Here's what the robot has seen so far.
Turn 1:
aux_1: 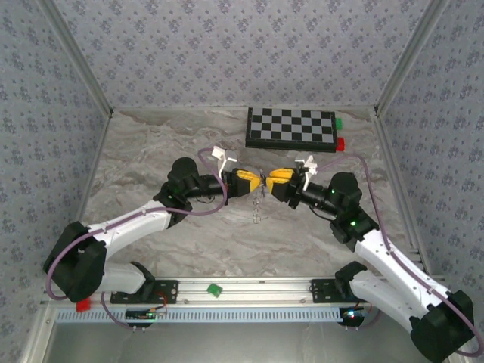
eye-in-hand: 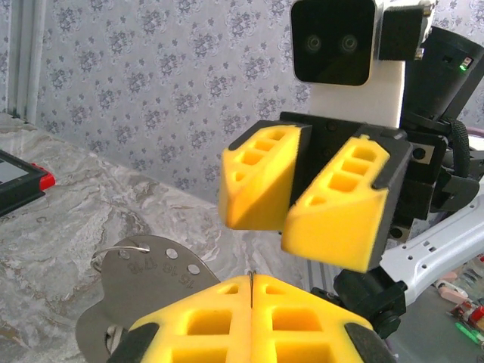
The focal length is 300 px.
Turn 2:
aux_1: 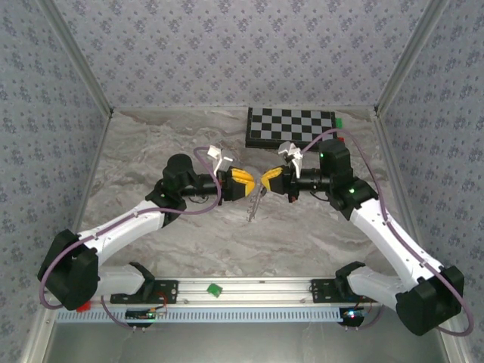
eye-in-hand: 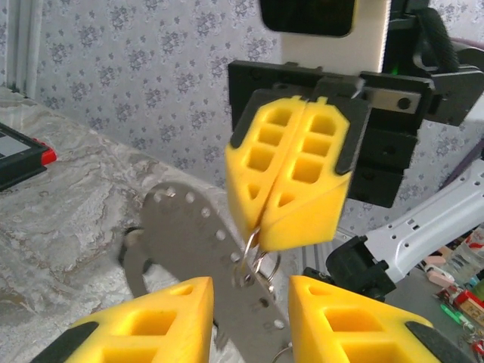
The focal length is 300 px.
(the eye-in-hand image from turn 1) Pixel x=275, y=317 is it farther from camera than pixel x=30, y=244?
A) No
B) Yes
A
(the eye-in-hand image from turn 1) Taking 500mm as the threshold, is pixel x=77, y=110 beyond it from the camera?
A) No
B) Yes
B
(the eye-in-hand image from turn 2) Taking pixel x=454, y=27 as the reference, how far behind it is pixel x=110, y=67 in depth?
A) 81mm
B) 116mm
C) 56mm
B
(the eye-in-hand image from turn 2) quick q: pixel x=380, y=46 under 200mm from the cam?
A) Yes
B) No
A
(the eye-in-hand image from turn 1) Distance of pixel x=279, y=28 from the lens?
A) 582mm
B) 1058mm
A
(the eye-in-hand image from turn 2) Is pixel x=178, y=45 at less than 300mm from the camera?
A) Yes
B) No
B
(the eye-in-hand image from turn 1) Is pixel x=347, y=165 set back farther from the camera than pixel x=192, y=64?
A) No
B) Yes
A
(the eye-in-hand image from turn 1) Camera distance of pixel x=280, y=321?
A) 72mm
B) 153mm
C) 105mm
A
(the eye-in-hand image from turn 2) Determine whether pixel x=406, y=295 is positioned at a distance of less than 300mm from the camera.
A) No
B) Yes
A
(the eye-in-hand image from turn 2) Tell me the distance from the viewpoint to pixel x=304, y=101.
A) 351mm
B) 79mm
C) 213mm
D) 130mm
D
